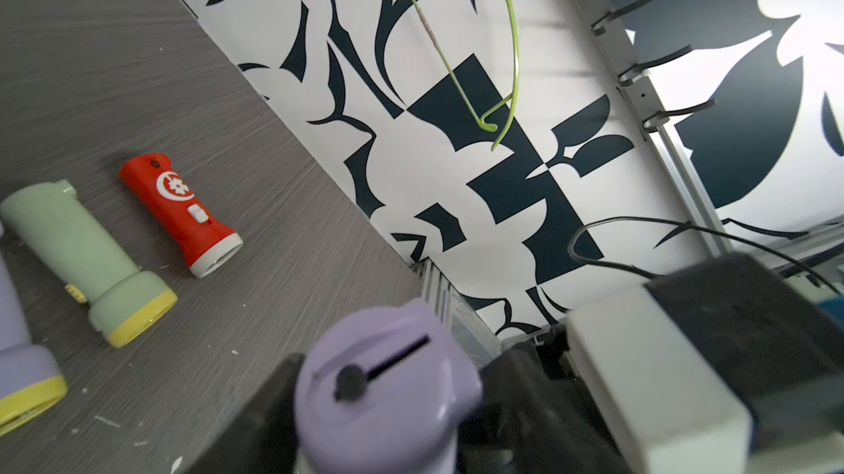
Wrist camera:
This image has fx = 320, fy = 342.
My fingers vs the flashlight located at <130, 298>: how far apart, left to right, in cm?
19.1 cm left.

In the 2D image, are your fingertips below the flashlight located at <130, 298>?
Yes.

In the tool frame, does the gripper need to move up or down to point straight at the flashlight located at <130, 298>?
Down.

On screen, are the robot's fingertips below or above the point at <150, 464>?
Above.

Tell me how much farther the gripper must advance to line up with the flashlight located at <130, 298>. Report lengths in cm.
~10.7 cm.

